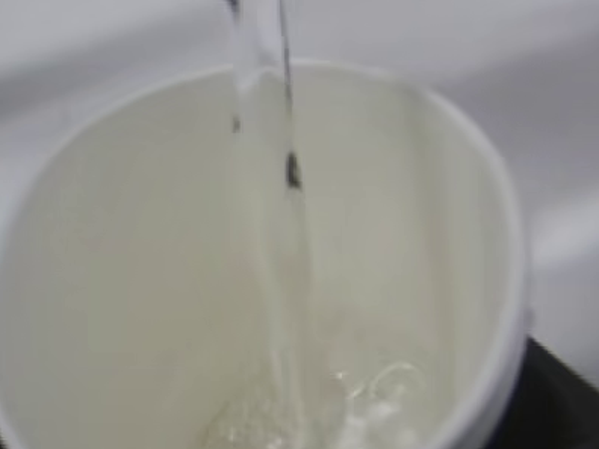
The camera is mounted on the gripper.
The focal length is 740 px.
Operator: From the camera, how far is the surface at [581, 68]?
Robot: roughly 33.8 centimeters
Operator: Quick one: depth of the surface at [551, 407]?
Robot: roughly 9.0 centimeters
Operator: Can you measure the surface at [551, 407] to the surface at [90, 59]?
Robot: roughly 41.9 centimeters
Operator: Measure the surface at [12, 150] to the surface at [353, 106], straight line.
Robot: roughly 31.1 centimeters
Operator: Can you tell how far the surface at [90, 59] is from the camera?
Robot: roughly 45.7 centimeters
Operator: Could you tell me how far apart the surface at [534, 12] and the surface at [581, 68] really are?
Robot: roughly 6.4 centimeters
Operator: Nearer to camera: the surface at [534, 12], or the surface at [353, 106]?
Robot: the surface at [353, 106]
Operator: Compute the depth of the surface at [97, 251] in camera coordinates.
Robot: roughly 11.4 centimeters
